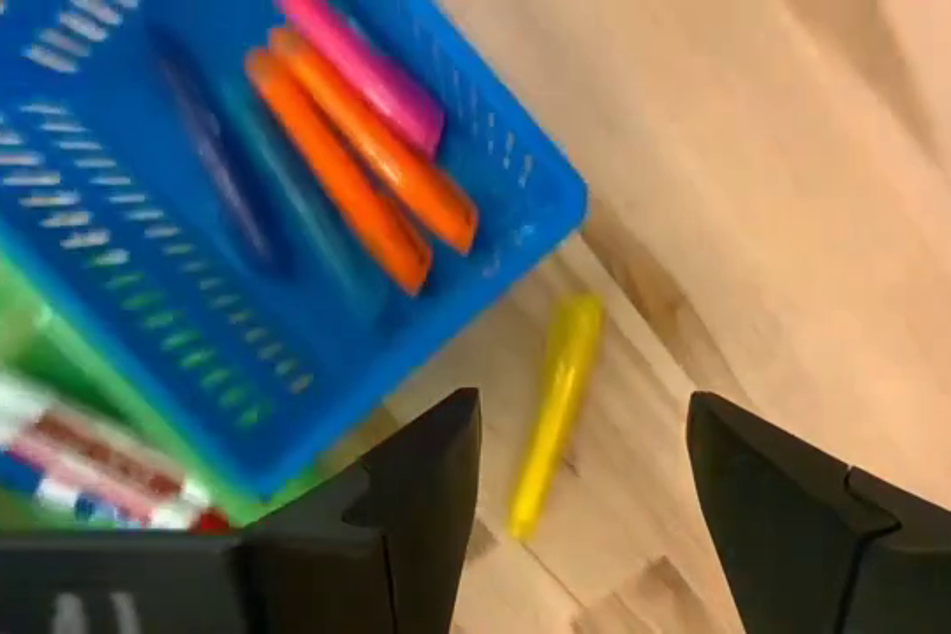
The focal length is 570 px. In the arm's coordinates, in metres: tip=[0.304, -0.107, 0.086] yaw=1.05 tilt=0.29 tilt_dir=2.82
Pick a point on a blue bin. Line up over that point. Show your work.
Blue bin: at (242, 335)
Spot straight below the gripper: (590, 366)
Gap right in the picture ~ -0.107 m
Gap up in the picture ~ 0.012 m
Picture right, in the arm's axes = (cos(yaw), sin(yaw)) = (cos(1.05), sin(1.05)) = (0.498, 0.867)
Picture up, in the arm's axes = (-sin(yaw), cos(yaw)) = (-0.867, 0.498)
Move = gap right * picture right + gap up * picture up = -0.107 * (0.498, 0.867) + 0.012 * (-0.867, 0.498) = (-0.064, -0.087) m
Target = tip + move = (0.304, -0.107) + (-0.064, -0.087) = (0.240, -0.194) m
Length of the move = sqrt((-0.064)**2 + (-0.087)**2) = 0.108 m
Lined up before the move (within 0.02 m)? 0.108 >= 0.02, so no
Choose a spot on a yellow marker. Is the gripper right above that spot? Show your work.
Yellow marker: at (555, 414)
Spot straight below the gripper: (590, 366)
Gap right in the picture ~ -0.012 m
Gap up in the picture ~ -0.016 m
Picture right, in the arm's axes = (cos(yaw), sin(yaw)) = (cos(1.05), sin(1.05)) = (0.498, 0.867)
Picture up, in the arm's axes = (-sin(yaw), cos(yaw)) = (-0.867, 0.498)
Move = gap right * picture right + gap up * picture up = -0.012 * (0.498, 0.867) + (-0.016) * (-0.867, 0.498) = (0.008, -0.018) m
Target = tip + move = (0.304, -0.107) + (0.008, -0.018) = (0.312, -0.125) m
Length of the move = sqrt(0.008**2 + (-0.018)**2) = 0.01970 m
Lined up (within 0.02 m)? 0.01970 < 0.02, so yes
